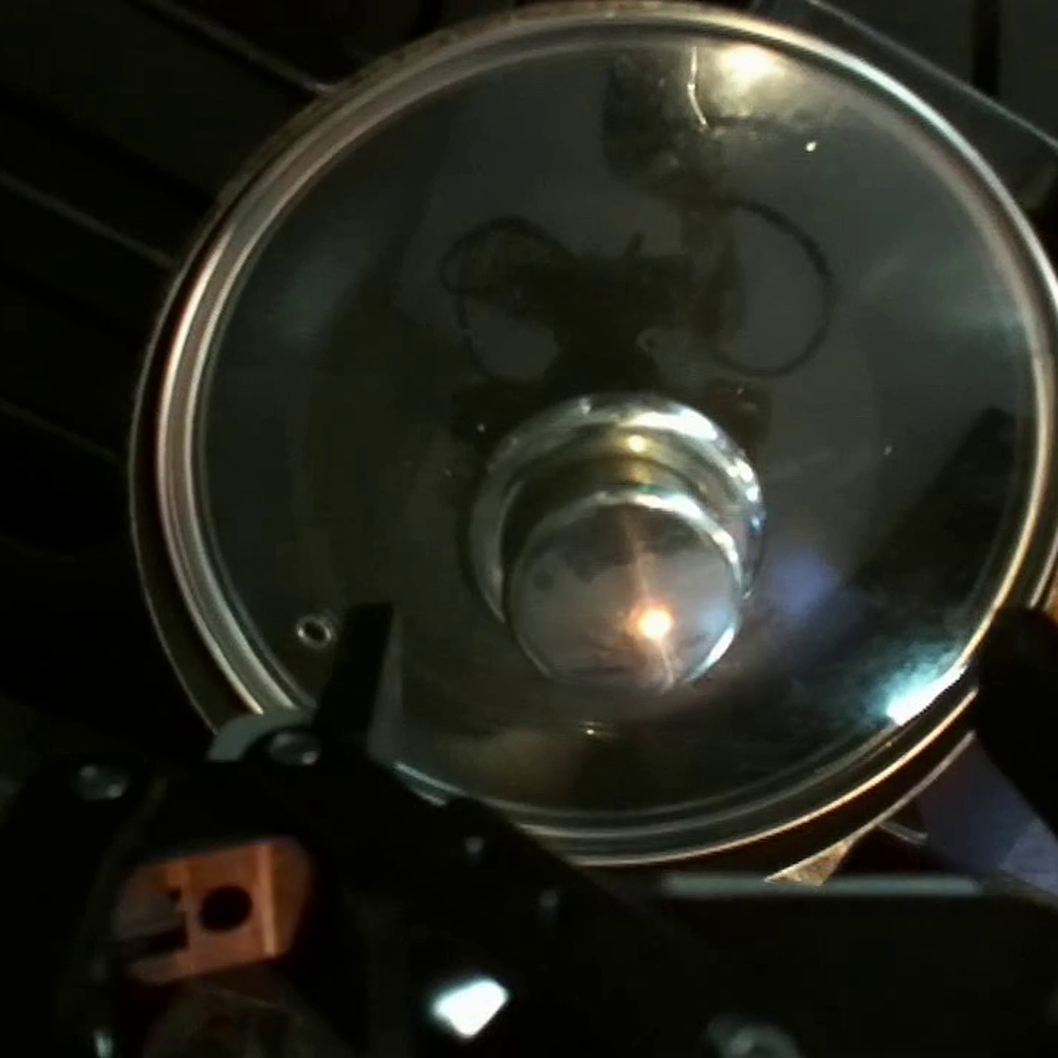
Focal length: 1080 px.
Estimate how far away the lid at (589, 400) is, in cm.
21.0
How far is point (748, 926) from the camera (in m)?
0.09
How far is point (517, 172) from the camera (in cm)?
20.4
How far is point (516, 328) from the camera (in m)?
0.21
